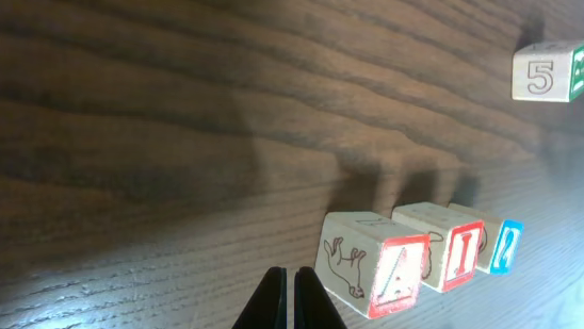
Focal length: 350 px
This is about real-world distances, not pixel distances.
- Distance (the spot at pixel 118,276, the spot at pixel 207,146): 4.4 centimetres
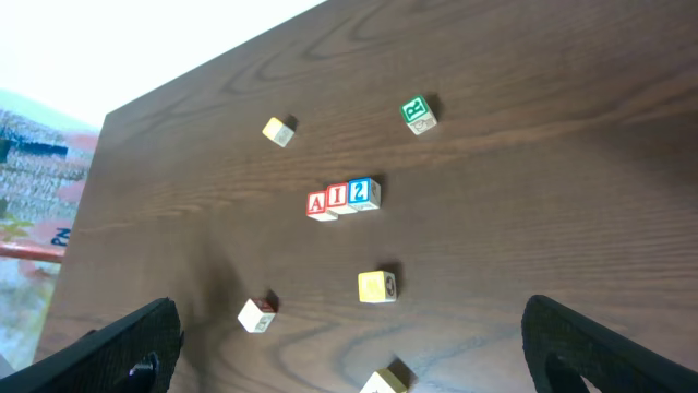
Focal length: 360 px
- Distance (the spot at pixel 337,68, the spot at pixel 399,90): 12.6 centimetres
